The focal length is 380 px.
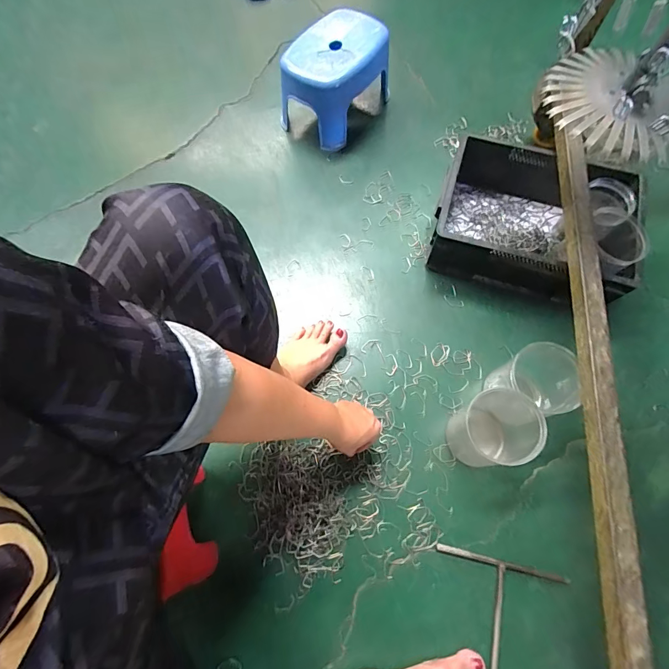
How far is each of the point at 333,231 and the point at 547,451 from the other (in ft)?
1.845

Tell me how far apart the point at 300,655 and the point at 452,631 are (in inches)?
8.62

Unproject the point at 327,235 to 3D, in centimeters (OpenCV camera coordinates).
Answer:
(-1.5, -20.4, 77.6)

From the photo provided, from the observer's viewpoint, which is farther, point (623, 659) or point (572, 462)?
point (572, 462)

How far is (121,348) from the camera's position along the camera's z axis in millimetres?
212

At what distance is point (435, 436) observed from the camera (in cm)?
63.1

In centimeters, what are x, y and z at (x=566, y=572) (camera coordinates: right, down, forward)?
(34.2, 35.1, 55.6)

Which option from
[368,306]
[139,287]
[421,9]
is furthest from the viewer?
[421,9]

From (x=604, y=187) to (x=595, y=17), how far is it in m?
0.277

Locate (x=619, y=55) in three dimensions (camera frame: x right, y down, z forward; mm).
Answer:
(399, -392, 528)

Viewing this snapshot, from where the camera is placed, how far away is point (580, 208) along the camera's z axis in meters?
0.608

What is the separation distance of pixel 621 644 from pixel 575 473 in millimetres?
249

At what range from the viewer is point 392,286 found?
73.4 centimetres

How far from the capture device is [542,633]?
0.535 m

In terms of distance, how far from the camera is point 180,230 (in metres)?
0.286

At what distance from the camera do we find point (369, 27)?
0.820m

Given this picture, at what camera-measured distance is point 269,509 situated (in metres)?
0.591

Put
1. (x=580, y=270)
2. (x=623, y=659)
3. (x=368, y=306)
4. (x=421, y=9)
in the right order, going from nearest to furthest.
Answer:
(x=623, y=659) → (x=580, y=270) → (x=368, y=306) → (x=421, y=9)

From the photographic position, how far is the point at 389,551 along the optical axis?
57.3 cm

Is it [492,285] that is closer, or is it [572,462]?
[572,462]

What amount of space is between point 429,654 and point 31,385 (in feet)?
2.048

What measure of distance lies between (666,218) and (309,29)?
858 millimetres

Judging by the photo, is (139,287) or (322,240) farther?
(322,240)
